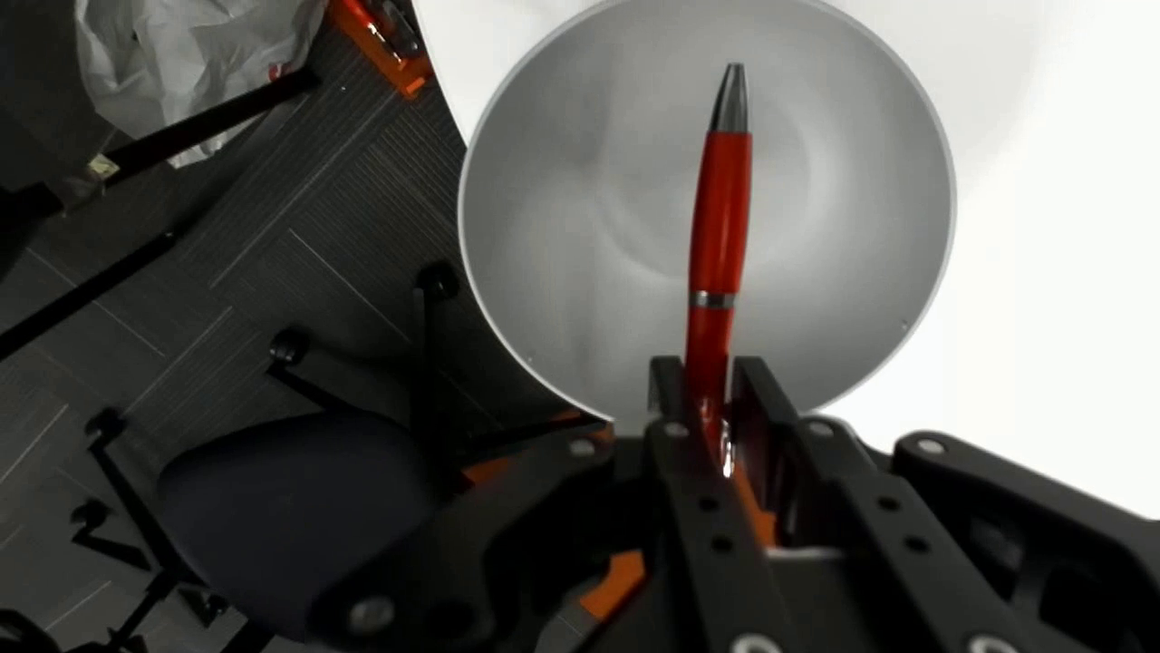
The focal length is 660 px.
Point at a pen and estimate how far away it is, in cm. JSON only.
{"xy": [720, 218], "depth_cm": 15.5}
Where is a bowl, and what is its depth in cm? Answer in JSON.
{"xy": [562, 228], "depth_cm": 29.6}
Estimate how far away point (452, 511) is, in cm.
10.3
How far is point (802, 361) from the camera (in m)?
0.277
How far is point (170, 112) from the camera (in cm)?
91.1
